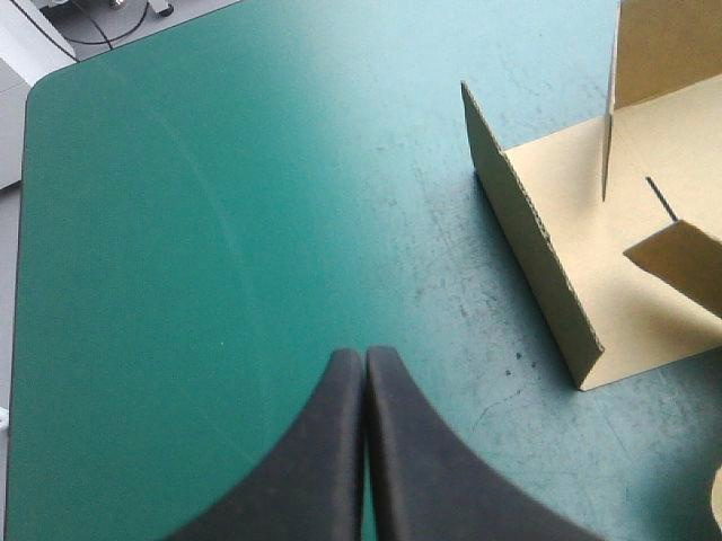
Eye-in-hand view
Query: Depth to point column 281, row 182, please. (Unit: cm) Just the number.
Result: 47.5
Query: Say the depth of point column 410, row 290. (Unit: cm) Just the number.
Result: 40.3
Query: Estimate the camera's range to point column 499, row 327. (Unit: cm) Just the number.
Result: 37.6
Query: From point column 499, row 327, how far is point column 433, row 251? (Unit: cm) Just the number.
Result: 7.3
Query: Point column 96, row 35 and point column 354, row 340: which one is nearer to the camera?
Result: point column 354, row 340
Query: Which object has the greater depth, point column 169, row 147 or point column 433, row 251?
Result: point column 169, row 147
Query: Point column 354, row 340 and point column 410, row 290: distance? (Unit: cm) Just the number.
Result: 5.4
Query: Compute the norm of the vector from point column 281, row 182 to point column 169, row 147. (Unit: cm) Just the number.
Result: 12.7
